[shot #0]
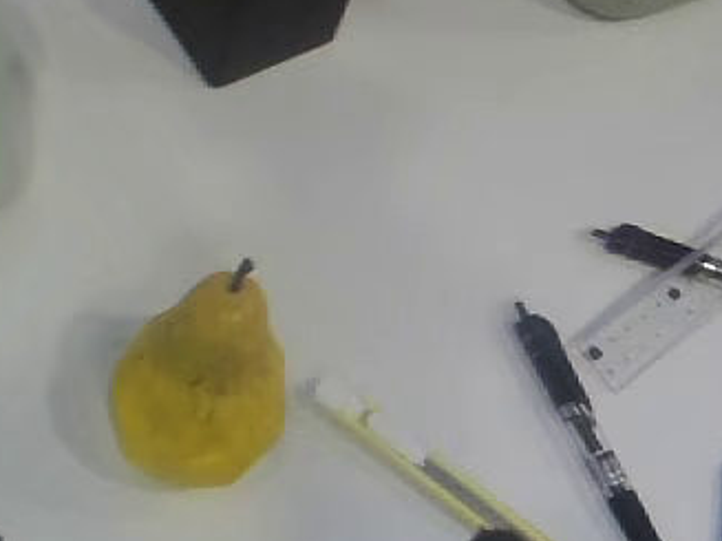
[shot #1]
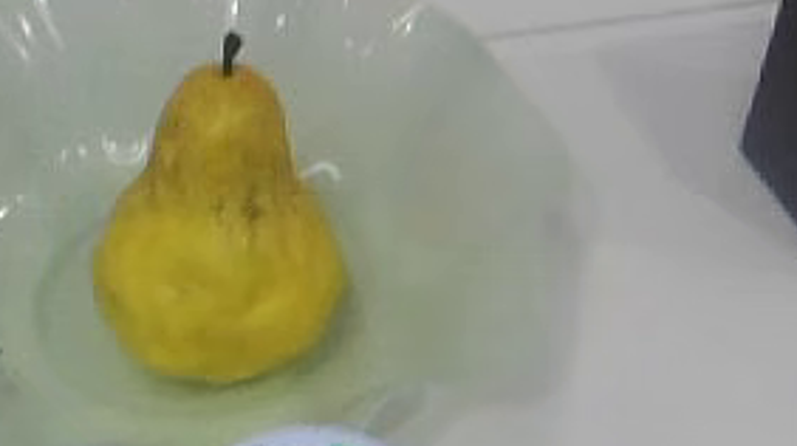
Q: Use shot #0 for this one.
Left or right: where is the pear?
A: Left
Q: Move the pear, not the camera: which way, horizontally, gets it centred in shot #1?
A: Right
